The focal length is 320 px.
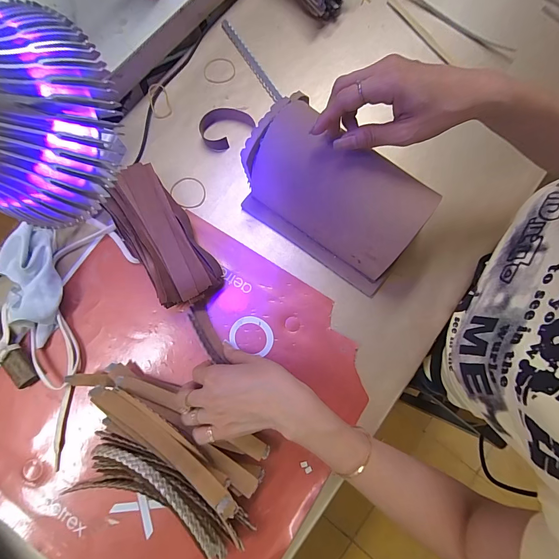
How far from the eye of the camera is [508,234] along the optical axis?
0.278 metres

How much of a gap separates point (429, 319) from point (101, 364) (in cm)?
40.9

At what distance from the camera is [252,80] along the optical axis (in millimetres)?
482

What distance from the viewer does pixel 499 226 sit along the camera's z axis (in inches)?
17.20

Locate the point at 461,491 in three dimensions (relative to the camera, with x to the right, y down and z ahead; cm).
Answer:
(17.2, 20.0, 30.6)

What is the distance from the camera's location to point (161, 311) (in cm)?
41.4

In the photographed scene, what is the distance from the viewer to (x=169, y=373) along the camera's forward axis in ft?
1.305

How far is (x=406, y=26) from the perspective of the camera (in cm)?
49.3

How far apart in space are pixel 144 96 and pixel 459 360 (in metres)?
0.525

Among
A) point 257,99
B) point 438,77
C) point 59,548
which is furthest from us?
point 257,99

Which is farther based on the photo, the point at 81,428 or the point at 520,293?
the point at 81,428

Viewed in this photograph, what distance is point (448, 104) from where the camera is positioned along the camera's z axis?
0.267 meters

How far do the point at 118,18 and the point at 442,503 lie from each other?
716 millimetres

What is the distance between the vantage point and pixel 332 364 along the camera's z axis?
395 mm

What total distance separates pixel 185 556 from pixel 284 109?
50.4cm

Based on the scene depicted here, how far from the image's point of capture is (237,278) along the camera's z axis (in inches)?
16.55

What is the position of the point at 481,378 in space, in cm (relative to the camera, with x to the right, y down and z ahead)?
(15.0, 7.3, 24.1)

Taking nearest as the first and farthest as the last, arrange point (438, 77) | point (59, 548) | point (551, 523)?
point (551, 523) < point (438, 77) < point (59, 548)

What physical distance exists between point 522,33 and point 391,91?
1.395 ft

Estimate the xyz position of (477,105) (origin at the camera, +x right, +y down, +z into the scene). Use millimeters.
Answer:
(165, -145, 269)

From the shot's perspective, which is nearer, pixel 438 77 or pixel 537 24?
pixel 438 77

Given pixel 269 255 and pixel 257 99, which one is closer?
pixel 269 255

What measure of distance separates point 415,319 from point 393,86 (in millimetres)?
261
